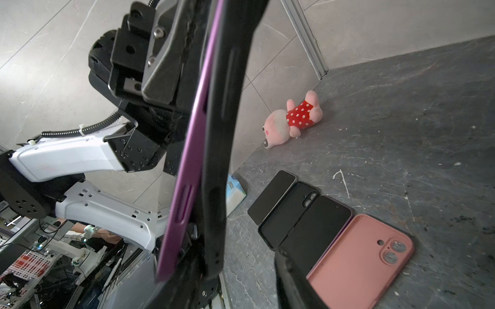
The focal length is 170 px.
> left/right distance from the fingertips to the dark phone case located at (274, 229)
1. 0.075 metres to the right 2. 0.075 metres to the left
1.
> Checking alignment with the pink case located at (351, 277): does the arm go left or right?
1. right 2. left
1.
> How far does the black phone located at (284, 179) sit to either side of the jaws?
1. 0.116 metres to the right 2. 0.116 metres to the left
1.
